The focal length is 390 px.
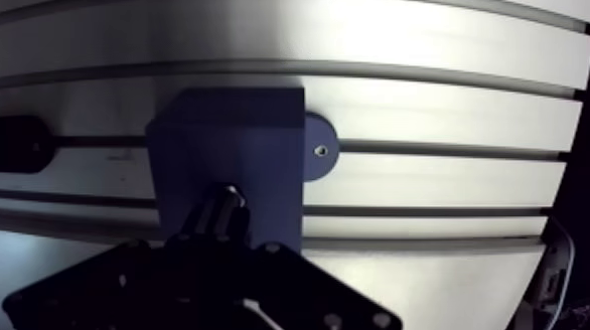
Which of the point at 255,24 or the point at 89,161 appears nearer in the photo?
the point at 255,24

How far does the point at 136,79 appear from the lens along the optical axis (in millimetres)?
229

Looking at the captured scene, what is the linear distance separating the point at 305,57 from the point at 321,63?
1.3 cm

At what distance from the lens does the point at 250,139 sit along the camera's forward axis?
6.71 inches

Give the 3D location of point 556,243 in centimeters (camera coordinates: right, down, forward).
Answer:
(22.9, 6.8, 27.6)

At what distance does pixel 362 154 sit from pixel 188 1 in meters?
0.15

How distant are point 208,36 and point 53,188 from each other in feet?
0.59

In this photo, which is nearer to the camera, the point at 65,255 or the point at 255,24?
the point at 255,24

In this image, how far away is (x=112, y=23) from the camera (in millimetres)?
212

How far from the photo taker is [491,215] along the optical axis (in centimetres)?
27.2

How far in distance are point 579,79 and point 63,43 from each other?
361mm

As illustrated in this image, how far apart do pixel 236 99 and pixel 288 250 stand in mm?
108

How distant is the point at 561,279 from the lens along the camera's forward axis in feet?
0.91

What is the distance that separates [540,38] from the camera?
20.8cm

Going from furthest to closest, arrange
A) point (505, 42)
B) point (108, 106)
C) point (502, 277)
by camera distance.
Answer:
point (502, 277) → point (108, 106) → point (505, 42)

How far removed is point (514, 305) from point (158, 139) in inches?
12.88

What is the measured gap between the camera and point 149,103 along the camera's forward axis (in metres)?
0.24

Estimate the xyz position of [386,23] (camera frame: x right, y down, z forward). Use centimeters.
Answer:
(5.3, -8.3, 21.1)

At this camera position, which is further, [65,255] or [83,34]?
[65,255]

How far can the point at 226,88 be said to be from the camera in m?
0.23

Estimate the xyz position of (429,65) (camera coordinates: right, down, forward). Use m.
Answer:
(0.082, -0.061, 0.221)

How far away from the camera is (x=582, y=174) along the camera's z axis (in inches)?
50.93

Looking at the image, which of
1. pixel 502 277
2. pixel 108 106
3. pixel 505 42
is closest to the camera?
pixel 505 42
